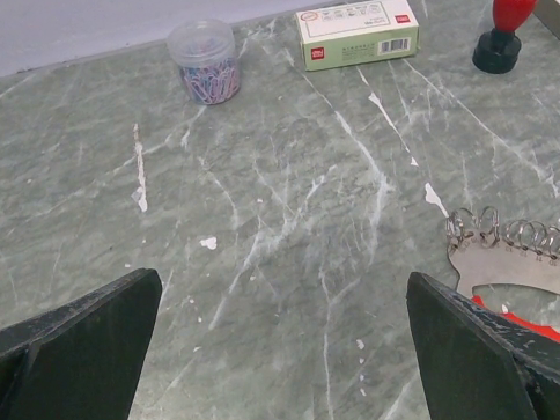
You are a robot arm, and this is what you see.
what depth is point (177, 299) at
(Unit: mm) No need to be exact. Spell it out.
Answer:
three hundred twenty-three millimetres
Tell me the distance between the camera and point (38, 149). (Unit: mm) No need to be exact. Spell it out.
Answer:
four hundred twenty-four millimetres
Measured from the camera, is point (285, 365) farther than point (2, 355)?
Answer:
yes
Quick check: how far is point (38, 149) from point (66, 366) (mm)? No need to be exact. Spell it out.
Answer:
three hundred eighty-four millimetres
